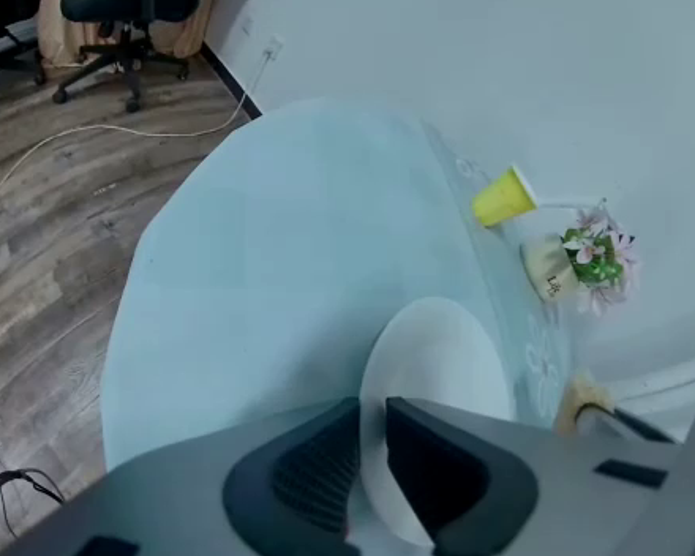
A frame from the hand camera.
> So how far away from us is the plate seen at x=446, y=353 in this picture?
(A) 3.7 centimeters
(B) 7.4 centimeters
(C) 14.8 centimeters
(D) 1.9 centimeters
(C) 14.8 centimeters
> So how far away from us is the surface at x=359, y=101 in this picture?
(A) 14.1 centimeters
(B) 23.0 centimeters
(B) 23.0 centimeters
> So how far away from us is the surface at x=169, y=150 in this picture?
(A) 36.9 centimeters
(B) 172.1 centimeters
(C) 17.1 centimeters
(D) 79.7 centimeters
(D) 79.7 centimeters
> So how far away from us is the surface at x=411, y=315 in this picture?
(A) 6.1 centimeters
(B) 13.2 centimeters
(B) 13.2 centimeters
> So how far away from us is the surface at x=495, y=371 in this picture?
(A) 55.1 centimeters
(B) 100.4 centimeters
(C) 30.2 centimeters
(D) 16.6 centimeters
(D) 16.6 centimeters
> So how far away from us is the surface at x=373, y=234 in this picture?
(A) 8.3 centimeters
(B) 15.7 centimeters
(B) 15.7 centimeters
